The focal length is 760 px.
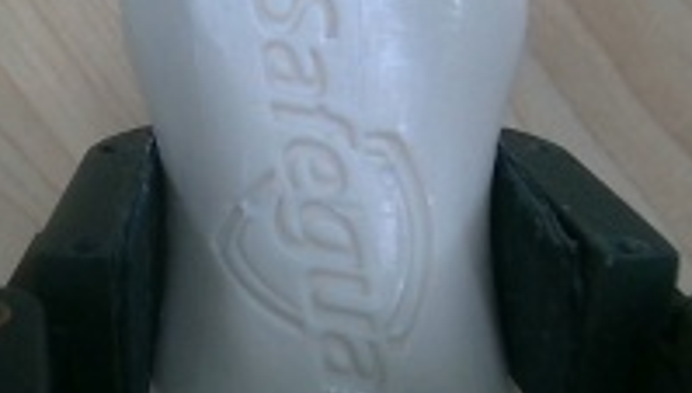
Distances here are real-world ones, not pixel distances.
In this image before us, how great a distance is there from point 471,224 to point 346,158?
0.018 m

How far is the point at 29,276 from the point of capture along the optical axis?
0.221ft

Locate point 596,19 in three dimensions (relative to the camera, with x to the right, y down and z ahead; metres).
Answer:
(0.045, -0.033, 0.143)

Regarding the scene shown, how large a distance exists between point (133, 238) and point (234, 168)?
12mm

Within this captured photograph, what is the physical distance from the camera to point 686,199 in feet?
0.459

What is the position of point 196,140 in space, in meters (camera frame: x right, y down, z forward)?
(-0.015, -0.006, 0.074)

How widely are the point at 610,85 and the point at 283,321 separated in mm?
92

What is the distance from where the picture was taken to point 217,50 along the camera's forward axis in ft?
0.235

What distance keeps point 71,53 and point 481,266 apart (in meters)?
0.085

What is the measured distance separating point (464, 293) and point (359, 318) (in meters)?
0.013

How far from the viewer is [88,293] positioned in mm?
67

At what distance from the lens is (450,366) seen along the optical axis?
7.8 cm

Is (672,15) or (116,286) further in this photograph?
(672,15)

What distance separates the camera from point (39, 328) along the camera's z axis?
0.063m

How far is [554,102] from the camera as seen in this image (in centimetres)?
14.0

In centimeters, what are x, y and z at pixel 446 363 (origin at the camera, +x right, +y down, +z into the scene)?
(1.0, 1.6, 7.7)

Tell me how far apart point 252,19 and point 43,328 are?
3.4 cm

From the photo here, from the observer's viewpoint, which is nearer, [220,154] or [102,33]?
[220,154]

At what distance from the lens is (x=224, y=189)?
2.91 inches

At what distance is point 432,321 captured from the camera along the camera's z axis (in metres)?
0.077
